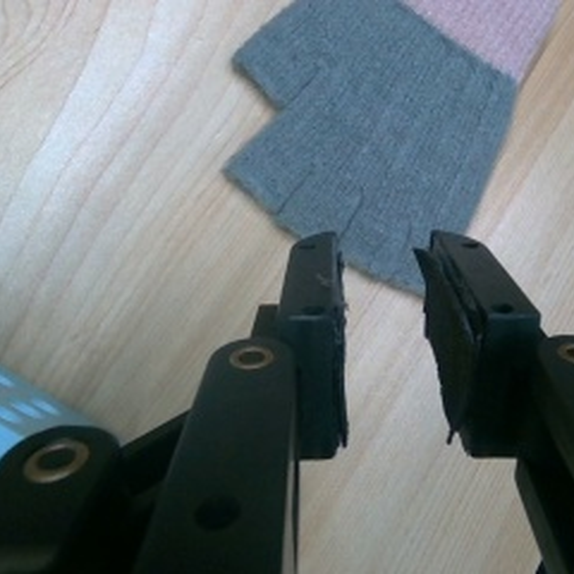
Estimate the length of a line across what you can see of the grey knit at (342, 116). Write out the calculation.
True size ≈ 10.7 cm
Opposite edges: (238, 59), (479, 191)
Size in the image = √((479 − 238)² + (191 − 59)²) = 275 px
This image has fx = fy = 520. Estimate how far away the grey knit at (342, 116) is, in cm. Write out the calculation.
Depth = focal length × true size / size in the image = 520 × 10.7 / 275 = 20.2 cm
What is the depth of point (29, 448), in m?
0.061
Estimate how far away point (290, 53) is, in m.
0.199
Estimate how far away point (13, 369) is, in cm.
16.7
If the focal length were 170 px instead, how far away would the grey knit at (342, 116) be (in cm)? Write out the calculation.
Depth = focal length × true size / size in the image = 170 × 10.7 / 275 = 6.6 cm
